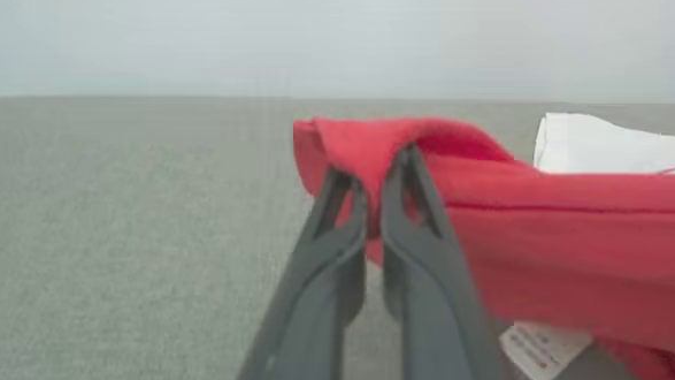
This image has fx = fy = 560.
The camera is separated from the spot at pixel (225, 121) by 41.0 cm.
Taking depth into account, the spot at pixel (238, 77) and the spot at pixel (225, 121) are 19.5 cm apart.
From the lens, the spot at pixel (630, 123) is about 44.4 cm away.
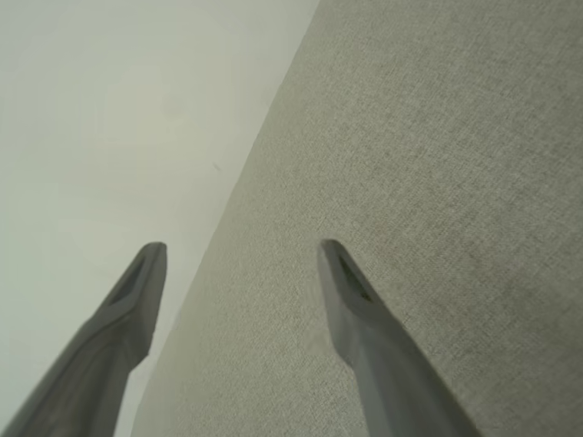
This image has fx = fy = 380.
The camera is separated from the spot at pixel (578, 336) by 12.4 cm.
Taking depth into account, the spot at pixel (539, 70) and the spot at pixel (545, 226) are 6.3 cm apart.
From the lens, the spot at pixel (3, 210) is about 59.9 cm away.
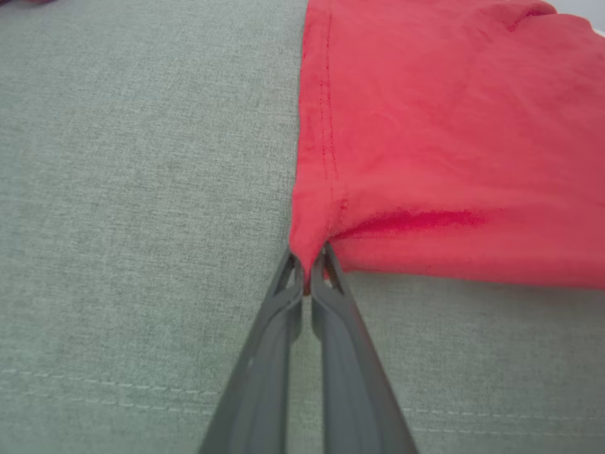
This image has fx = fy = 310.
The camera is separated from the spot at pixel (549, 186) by 16.7 cm.
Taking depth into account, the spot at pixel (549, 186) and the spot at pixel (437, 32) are 15.5 cm apart.
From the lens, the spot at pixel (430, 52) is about 22.6 cm away.
